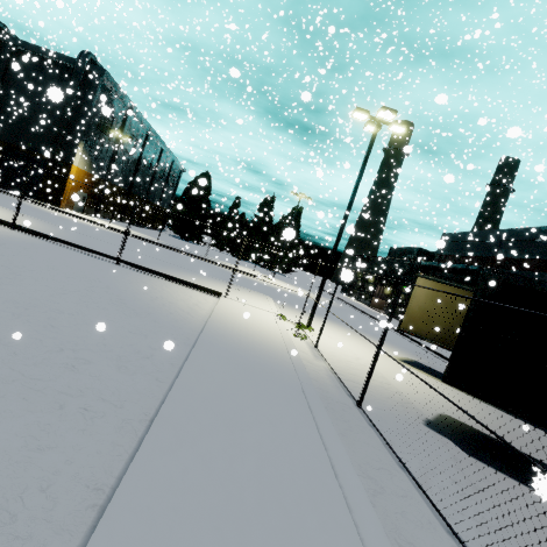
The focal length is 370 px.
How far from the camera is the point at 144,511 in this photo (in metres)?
3.27

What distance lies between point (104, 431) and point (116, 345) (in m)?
3.05

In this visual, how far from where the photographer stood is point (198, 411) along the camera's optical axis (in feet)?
17.8

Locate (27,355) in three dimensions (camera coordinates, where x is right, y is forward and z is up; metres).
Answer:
(-3.79, 5.51, -1.26)

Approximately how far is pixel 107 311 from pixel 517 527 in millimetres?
8999

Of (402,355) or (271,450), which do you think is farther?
(402,355)

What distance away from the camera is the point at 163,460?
13.2 feet

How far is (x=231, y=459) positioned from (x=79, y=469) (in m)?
1.69

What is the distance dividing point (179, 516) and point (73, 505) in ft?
3.06

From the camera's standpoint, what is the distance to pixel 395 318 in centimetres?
4734

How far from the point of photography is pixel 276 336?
1242 cm

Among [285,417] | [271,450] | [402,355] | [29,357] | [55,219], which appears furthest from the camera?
[55,219]

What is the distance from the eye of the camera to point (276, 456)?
16.3 feet

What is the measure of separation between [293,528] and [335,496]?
1.02m

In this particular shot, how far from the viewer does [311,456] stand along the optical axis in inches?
209

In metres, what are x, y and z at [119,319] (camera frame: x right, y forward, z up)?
(-3.77, 8.84, -1.11)

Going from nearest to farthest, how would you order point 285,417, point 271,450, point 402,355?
point 271,450, point 285,417, point 402,355

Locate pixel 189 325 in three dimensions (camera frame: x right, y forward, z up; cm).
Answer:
(-245, 1058, -148)

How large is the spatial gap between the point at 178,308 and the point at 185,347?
12.5 ft

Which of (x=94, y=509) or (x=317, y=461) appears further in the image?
(x=317, y=461)

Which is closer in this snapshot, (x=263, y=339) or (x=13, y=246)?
(x=263, y=339)

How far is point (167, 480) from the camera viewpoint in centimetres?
375

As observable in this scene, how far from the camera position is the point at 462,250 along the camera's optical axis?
126 ft
